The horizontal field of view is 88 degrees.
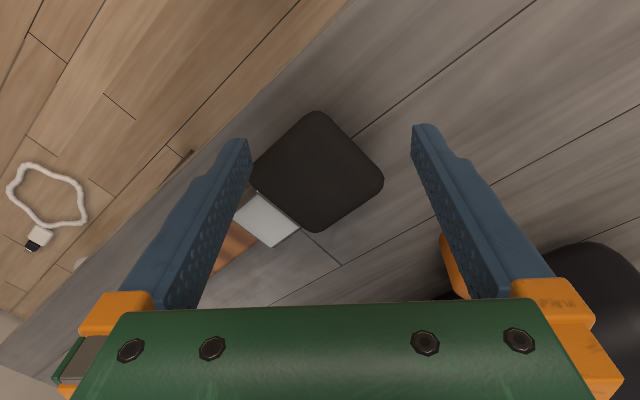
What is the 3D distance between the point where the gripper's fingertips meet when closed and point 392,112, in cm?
12.9

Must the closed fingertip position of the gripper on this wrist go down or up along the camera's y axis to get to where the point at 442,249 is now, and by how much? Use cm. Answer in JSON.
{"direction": "down", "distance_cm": 7.7}

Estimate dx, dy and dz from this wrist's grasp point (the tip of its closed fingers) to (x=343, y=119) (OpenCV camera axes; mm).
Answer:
(15, -41, 114)

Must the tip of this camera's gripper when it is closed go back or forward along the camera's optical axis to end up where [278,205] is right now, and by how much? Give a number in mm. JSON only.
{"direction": "forward", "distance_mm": 117}

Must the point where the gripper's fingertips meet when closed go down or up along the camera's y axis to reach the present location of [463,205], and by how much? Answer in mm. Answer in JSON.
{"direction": "down", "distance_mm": 29}

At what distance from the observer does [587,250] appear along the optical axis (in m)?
0.306

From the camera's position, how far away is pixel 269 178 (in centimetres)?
26.5

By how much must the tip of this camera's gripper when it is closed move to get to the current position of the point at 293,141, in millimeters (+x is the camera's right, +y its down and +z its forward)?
(-25, -17, 81)

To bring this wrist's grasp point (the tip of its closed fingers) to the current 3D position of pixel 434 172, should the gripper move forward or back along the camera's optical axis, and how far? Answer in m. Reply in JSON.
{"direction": "back", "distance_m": 0.042}

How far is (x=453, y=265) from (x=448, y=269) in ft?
0.036

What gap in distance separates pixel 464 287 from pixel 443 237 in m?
0.058

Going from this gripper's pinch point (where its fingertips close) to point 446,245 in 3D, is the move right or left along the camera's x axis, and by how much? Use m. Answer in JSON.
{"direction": "right", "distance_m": 0.121}

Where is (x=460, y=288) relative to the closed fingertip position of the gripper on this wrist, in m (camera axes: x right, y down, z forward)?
(0.122, 0.107, 0.132)

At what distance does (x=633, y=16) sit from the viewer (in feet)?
0.729

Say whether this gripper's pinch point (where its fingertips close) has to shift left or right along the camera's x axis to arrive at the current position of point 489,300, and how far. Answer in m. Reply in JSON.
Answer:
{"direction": "right", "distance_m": 0.027}

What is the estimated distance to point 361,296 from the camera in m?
0.415

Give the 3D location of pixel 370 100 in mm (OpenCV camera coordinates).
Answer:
(41, -81, 269)

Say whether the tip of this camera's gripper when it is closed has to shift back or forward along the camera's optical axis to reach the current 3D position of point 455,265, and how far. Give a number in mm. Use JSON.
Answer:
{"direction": "forward", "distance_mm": 137}

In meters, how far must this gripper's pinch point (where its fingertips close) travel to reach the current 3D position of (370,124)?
0.127
